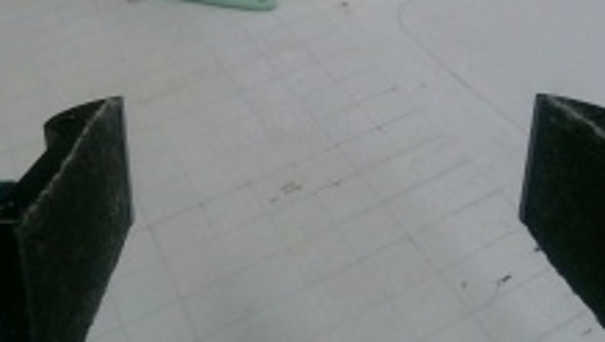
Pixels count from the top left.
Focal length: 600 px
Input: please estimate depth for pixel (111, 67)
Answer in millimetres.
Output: Roughly 334 mm.
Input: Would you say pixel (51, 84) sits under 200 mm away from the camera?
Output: No.
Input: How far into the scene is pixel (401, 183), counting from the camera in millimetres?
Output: Roughly 274 mm.
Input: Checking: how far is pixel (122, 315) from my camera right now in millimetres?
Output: Roughly 236 mm.
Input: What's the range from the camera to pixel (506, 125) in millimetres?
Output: Roughly 295 mm.
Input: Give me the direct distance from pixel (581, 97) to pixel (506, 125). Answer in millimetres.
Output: Roughly 44 mm.
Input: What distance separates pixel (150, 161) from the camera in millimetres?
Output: Roughly 287 mm.
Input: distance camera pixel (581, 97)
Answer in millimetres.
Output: Roughly 305 mm.
